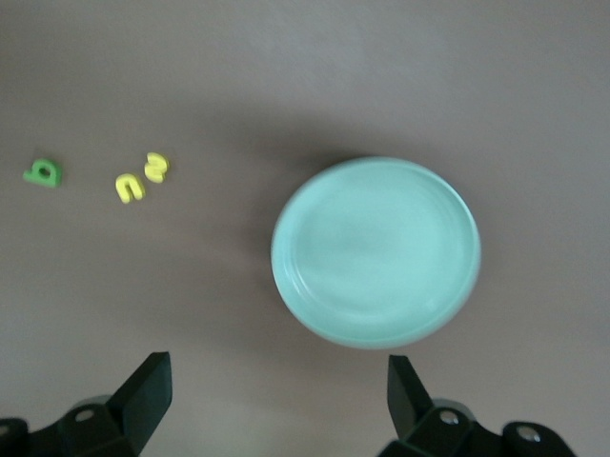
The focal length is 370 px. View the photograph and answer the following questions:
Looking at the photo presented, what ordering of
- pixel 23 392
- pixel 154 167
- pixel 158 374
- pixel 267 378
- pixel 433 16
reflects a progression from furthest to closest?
pixel 23 392, pixel 267 378, pixel 154 167, pixel 433 16, pixel 158 374

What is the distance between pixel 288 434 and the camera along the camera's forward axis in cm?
47.7

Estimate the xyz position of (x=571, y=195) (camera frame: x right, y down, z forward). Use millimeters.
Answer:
(252, -33, 349)

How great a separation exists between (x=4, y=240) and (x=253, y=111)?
310 mm

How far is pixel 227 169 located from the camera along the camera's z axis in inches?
14.05

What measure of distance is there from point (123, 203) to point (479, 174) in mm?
353

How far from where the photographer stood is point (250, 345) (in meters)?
0.430

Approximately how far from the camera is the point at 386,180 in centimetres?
34.5

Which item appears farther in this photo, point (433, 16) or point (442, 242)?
point (442, 242)

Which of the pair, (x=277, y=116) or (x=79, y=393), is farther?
(x=79, y=393)

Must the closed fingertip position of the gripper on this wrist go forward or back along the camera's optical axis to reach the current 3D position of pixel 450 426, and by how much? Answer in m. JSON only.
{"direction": "back", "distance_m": 0.064}

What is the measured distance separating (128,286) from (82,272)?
0.171 ft

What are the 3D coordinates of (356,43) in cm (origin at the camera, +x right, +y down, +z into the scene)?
(4.2, -15.9, 31.2)

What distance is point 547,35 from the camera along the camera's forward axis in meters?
0.303

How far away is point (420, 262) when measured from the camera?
0.377 m

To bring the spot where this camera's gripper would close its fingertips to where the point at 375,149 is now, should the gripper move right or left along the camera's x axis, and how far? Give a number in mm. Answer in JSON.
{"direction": "right", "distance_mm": 74}

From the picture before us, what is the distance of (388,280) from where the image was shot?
1.267 ft

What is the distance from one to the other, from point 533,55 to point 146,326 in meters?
0.474

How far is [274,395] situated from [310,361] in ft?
0.232

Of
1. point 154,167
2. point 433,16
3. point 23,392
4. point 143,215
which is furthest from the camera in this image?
point 23,392

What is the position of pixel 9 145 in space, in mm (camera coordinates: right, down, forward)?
(-293, -83, 359)

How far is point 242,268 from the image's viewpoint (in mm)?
395

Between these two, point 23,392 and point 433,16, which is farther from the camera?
point 23,392

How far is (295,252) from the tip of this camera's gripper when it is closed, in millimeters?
212

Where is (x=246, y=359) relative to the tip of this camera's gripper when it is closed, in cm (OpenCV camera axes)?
(-6.2, 9.4, 27.3)

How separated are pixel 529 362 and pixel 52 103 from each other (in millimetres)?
568

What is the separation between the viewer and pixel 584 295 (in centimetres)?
38.6
